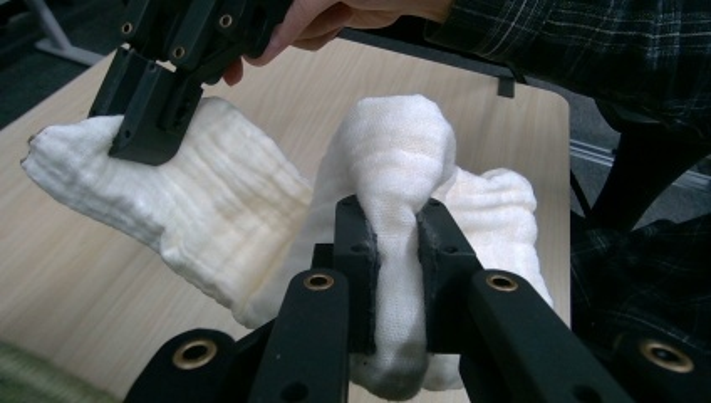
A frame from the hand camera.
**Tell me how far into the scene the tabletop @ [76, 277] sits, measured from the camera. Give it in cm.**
30.1 cm

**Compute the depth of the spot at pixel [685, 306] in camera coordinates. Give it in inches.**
14.7 in

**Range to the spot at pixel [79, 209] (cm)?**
14.1 cm

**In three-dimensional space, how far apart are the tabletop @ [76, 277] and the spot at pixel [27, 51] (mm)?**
1879 mm

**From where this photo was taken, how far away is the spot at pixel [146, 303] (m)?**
0.293 m

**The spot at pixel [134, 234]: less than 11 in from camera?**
yes

